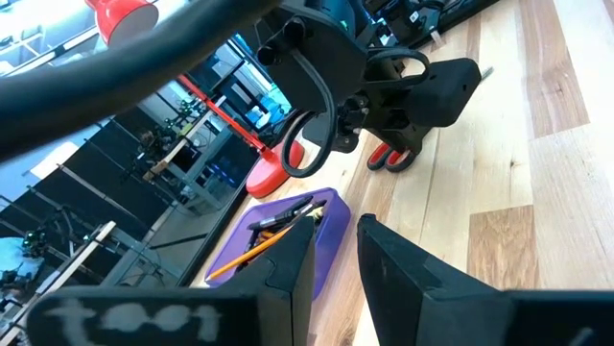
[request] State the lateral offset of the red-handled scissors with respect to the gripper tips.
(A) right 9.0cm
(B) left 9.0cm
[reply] A
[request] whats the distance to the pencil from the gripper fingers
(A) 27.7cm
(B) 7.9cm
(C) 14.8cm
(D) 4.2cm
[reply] A
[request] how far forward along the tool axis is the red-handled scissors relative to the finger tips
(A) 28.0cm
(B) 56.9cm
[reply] A
